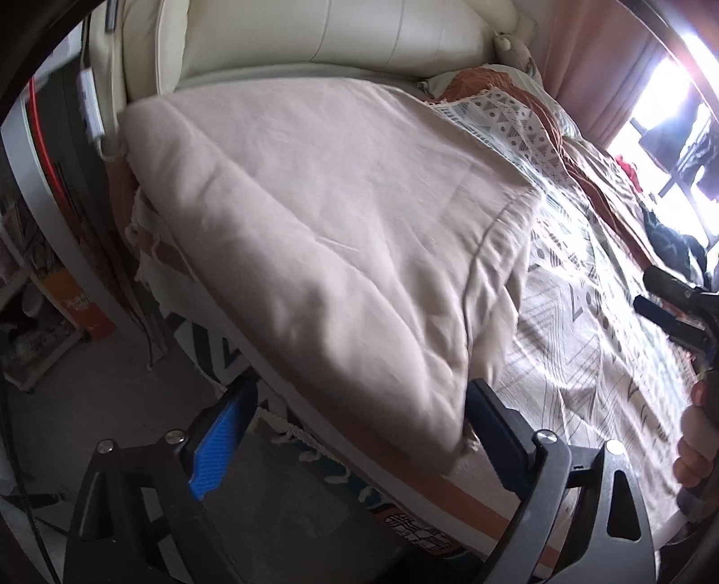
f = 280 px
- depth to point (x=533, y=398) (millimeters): 149
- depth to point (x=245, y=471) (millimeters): 495
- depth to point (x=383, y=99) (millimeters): 269
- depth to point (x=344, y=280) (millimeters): 110
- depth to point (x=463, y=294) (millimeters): 136
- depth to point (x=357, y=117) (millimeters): 216
